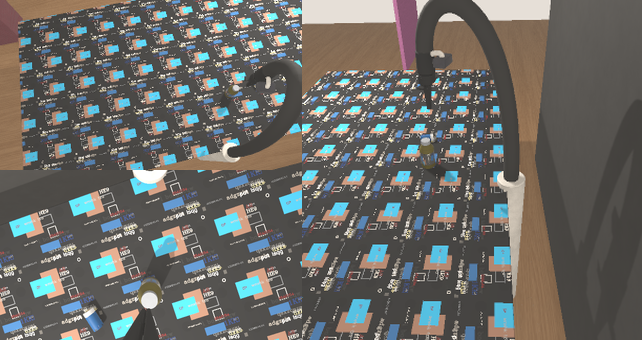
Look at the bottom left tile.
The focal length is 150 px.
- What's the camera depth reading for pixel <137, 224>?
- Roughly 36.4 centimetres.
- What's the camera depth reading for the bottle located at <149, 292>?
- Roughly 26.7 centimetres.
- What's the camera depth reading for pixel <221, 264>?
- Roughly 36.4 centimetres.
- What's the camera depth reading for the battery located at <93, 319>?
- Roughly 35.0 centimetres.
